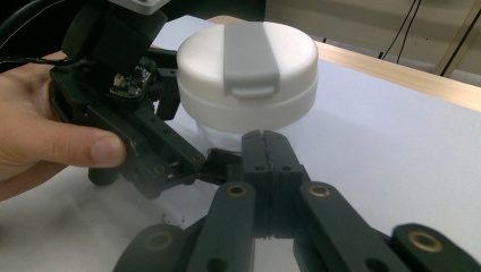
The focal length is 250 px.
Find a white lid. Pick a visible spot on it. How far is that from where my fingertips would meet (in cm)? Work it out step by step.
Where the fingertips would meet: at (259, 150), depth ≈ 11.2 cm
White lid: at (247, 61), depth ≈ 12.0 cm
Forward = object depth − fingertip depth = 12.0 − 11.2 = 0.8 cm
Right of the fingertips ≈ -0.5 cm
Down from the fingertips ≈ -4.3 cm
Distance = √(forward² + right² + down²) = √(0.8² + (-0.5)² + (-4.3)²) = 4.4 cm
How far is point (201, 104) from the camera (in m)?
0.123
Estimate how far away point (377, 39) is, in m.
1.256
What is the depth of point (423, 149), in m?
0.229
